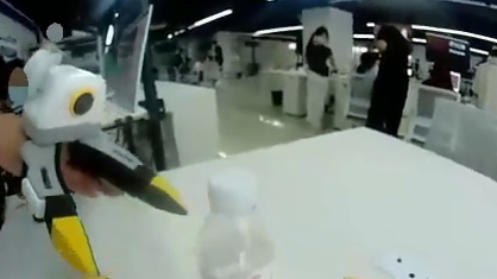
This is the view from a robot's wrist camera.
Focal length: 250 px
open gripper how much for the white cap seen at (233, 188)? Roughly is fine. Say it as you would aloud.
Three centimetres
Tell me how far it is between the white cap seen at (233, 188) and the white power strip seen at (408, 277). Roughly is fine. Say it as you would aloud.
Twenty-nine centimetres
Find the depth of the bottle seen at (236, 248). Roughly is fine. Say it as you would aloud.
Sixteen centimetres
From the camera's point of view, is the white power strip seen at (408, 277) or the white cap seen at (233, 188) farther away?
The white power strip
